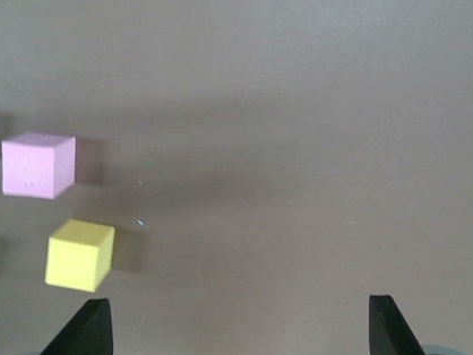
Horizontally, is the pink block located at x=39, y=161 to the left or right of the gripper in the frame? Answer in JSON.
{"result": "left"}
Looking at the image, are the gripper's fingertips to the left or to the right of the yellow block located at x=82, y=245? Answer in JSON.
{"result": "right"}
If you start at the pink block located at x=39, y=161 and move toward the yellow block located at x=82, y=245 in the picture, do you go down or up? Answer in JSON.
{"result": "down"}
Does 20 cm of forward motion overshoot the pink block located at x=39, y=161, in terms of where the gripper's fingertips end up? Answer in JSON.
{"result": false}
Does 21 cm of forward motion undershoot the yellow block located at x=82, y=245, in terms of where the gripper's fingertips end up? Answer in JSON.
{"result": true}
